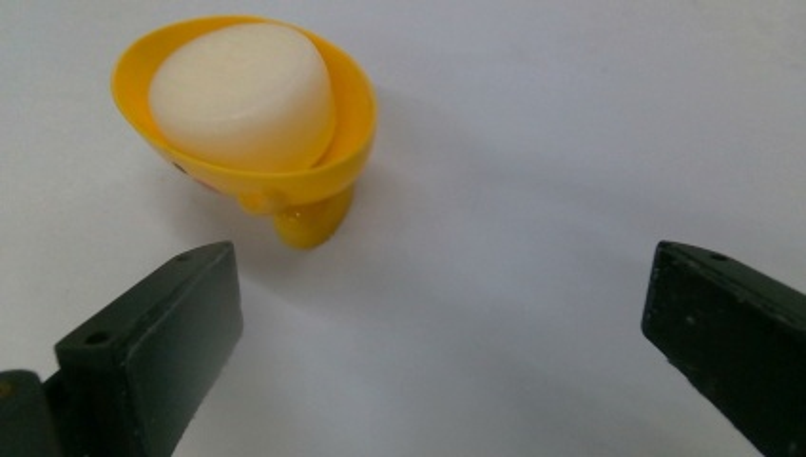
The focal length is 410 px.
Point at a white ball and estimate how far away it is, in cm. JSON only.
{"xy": [238, 94], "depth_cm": 14.3}
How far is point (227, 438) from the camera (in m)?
0.140
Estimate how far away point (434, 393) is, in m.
0.142
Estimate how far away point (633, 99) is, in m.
0.209
